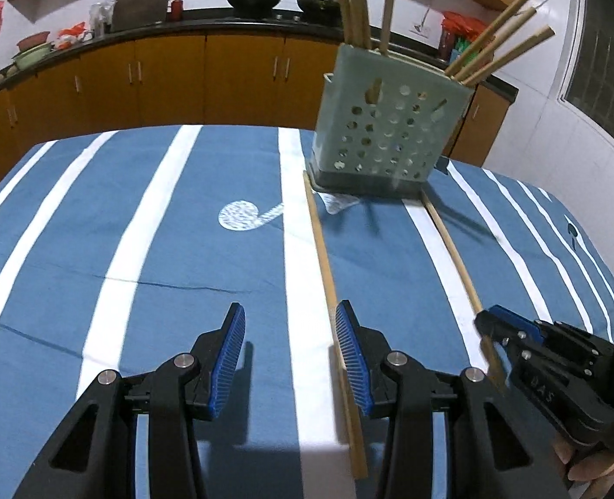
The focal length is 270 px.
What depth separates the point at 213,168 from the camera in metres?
0.25

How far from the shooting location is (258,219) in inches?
8.57

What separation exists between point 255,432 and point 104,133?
0.40 metres

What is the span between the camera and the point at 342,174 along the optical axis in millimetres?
249

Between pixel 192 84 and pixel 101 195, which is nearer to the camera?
pixel 101 195

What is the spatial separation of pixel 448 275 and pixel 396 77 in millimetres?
172

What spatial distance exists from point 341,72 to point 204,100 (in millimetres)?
1276

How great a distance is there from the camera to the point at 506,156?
1.39 metres

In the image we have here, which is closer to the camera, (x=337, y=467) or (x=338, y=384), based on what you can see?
(x=337, y=467)

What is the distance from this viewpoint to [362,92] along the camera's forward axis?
0.18 meters

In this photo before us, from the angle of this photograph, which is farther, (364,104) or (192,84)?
(192,84)

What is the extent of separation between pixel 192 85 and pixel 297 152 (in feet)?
3.85

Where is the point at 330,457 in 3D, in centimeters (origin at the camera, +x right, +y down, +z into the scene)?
(1.4, 11.1, 11.1)

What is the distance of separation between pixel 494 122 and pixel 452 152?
415mm

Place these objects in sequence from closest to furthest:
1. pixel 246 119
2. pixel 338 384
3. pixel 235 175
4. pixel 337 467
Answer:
1. pixel 337 467
2. pixel 338 384
3. pixel 235 175
4. pixel 246 119

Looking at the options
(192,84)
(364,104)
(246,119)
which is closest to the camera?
(364,104)

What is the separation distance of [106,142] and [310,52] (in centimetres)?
115.2

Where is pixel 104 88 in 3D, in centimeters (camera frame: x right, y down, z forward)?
(-106.4, -85.5, 91.9)

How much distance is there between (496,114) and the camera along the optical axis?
4.289ft

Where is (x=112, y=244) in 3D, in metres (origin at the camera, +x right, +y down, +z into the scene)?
(-0.152, -0.003, 0.170)

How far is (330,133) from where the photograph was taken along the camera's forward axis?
214mm

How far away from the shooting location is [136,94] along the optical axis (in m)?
1.01

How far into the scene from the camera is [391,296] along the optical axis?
189mm
